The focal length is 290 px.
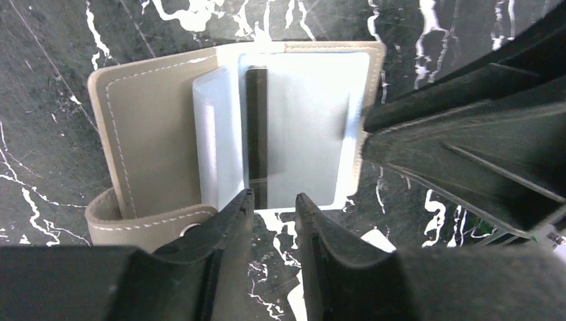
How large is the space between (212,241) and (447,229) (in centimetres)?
29.7

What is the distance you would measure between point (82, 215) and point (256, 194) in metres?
0.096

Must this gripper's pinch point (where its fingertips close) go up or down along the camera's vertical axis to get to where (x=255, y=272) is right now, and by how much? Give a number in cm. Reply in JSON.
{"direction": "down", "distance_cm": 6.8}

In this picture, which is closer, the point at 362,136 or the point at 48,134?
the point at 48,134

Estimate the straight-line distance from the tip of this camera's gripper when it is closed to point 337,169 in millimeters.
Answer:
57

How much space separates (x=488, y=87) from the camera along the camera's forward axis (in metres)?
0.134

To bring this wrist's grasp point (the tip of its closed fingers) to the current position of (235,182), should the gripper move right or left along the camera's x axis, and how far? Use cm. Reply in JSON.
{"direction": "left", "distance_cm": 2.0}

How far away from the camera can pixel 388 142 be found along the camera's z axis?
0.137m

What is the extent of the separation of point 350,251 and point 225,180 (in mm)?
81

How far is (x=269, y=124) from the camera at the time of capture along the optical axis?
0.159 metres

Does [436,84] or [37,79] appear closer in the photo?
[37,79]

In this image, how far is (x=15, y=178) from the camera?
13.4 centimetres

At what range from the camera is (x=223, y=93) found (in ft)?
0.428

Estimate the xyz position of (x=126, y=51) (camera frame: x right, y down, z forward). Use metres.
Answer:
(-0.067, -0.049, 0.126)

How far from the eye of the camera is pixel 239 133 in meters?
0.153

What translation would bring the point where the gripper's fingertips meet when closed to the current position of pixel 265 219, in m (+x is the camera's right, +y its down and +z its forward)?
(-0.006, 0.021, 0.053)

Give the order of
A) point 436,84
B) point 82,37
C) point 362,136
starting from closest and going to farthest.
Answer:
point 82,37
point 436,84
point 362,136

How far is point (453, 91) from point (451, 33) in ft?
0.226

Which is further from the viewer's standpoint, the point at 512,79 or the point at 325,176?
the point at 325,176

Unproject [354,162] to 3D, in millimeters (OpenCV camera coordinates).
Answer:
(51, 0, 193)

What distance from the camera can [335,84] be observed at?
0.160m

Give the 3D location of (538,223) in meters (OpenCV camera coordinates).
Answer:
(0.112, 0.026, 0.122)

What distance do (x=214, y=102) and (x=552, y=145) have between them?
0.452 feet

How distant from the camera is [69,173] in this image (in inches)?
5.58

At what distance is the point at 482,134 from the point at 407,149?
3.0 centimetres

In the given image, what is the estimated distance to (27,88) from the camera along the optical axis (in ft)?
0.392

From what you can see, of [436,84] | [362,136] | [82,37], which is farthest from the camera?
[362,136]
